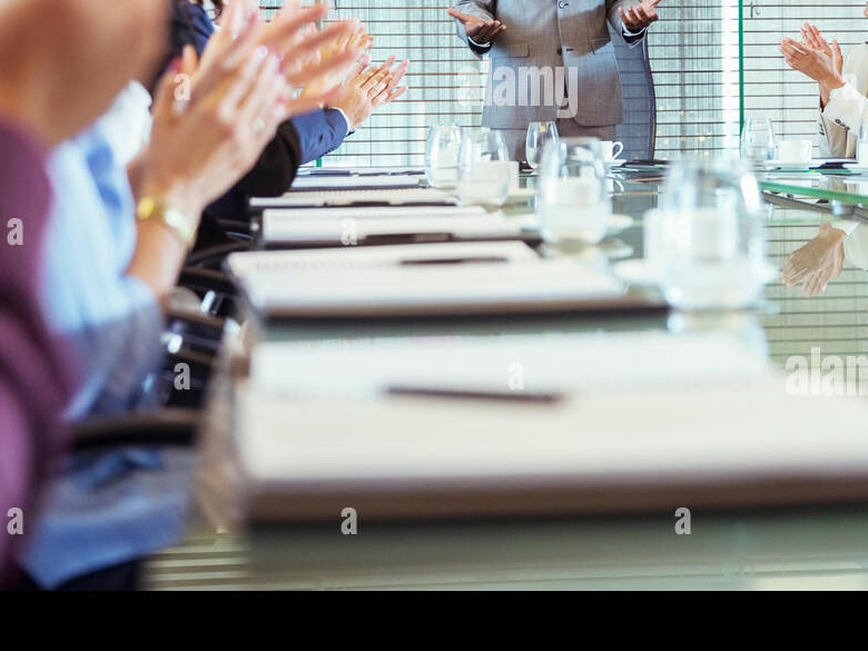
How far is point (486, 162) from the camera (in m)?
1.989
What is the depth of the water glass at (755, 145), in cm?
310.5
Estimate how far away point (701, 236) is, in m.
1.093
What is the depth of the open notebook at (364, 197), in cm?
218.9
